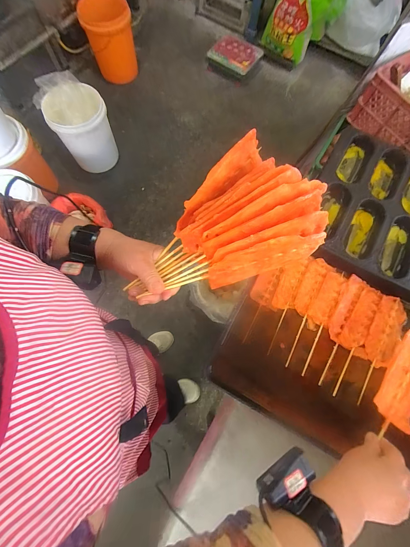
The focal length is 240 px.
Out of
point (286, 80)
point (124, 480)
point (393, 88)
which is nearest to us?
point (124, 480)

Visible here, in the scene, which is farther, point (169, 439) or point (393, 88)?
point (169, 439)

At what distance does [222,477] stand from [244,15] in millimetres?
2791

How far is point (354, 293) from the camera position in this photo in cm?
58.6

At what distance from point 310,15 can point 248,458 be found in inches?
92.26

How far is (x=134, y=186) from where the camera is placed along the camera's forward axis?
1.495m

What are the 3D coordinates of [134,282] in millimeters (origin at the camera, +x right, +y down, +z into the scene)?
(-98, 13, 334)

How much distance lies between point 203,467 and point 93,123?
1459 mm

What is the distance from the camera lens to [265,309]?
57.8cm

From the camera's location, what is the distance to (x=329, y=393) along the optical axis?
52.8 centimetres

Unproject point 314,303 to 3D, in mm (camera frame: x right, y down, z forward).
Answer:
(263, 71, 578)

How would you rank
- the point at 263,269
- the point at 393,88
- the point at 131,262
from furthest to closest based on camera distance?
the point at 393,88, the point at 263,269, the point at 131,262

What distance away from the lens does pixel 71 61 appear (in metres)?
1.609

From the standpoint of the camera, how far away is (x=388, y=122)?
35.45 inches

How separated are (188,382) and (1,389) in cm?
110.5

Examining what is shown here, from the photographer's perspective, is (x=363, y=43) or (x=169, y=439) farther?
(x=363, y=43)

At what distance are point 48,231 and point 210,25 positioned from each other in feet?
8.819

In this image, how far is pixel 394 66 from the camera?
0.870m

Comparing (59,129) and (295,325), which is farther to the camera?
(59,129)

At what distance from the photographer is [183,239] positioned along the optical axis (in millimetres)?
320

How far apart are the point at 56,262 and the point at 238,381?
42.2 centimetres

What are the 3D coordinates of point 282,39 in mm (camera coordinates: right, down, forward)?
(541, -1641, 1691)

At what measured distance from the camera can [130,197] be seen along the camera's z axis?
1495 mm
